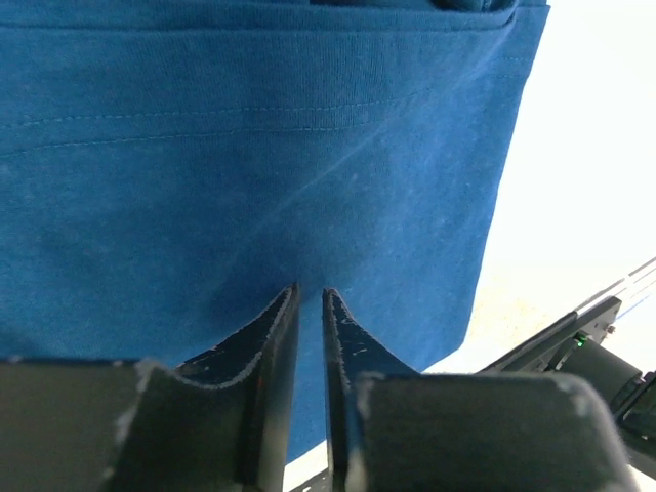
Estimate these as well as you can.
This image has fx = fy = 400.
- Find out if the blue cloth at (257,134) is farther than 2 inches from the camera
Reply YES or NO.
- YES
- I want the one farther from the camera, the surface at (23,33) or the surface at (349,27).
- the surface at (349,27)
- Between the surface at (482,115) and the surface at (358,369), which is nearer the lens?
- the surface at (358,369)
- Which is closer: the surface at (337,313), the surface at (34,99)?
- the surface at (34,99)
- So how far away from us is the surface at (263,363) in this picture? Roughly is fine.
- 3 inches
